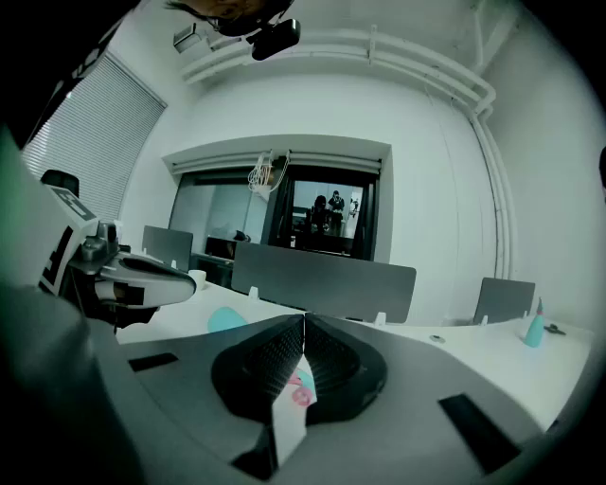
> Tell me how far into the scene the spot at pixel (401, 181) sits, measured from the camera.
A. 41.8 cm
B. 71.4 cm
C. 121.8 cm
B. 71.4 cm
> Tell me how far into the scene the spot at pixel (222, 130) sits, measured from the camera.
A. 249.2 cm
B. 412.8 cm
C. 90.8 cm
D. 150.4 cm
C. 90.8 cm
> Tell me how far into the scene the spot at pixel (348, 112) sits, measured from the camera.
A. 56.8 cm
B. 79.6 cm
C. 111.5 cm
B. 79.6 cm
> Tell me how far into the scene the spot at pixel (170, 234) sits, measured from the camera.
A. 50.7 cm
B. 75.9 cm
B. 75.9 cm
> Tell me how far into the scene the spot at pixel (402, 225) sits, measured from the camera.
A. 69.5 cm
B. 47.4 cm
A. 69.5 cm
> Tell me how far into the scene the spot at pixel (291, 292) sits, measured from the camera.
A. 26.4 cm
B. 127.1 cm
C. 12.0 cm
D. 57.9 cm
D. 57.9 cm
